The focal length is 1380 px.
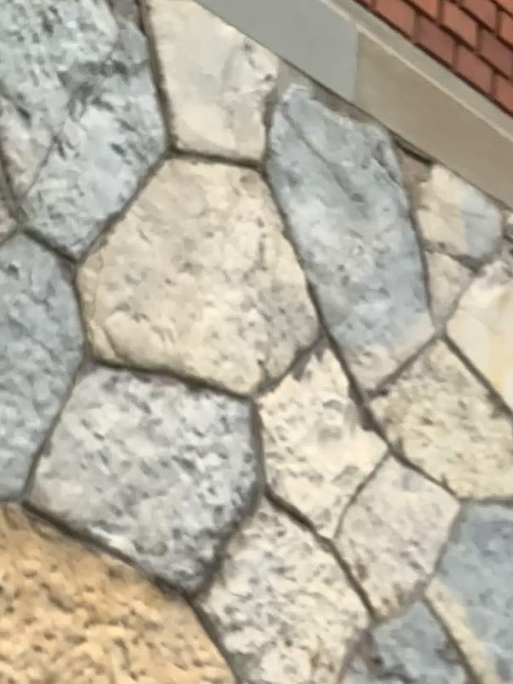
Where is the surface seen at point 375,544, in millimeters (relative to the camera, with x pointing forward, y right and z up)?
(2194, 190, -325)

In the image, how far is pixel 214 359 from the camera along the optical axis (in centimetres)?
201

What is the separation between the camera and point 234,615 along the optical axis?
1.95m

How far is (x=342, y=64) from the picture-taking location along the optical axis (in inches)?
91.9

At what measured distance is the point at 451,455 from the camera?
7.90 ft

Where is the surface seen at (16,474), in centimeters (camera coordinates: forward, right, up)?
(173, -30, -17)

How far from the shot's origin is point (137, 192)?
6.40 ft

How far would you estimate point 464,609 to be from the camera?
2.38 m

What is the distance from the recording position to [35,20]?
1.84 meters

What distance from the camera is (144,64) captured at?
1.99 metres

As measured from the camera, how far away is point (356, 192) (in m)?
2.30
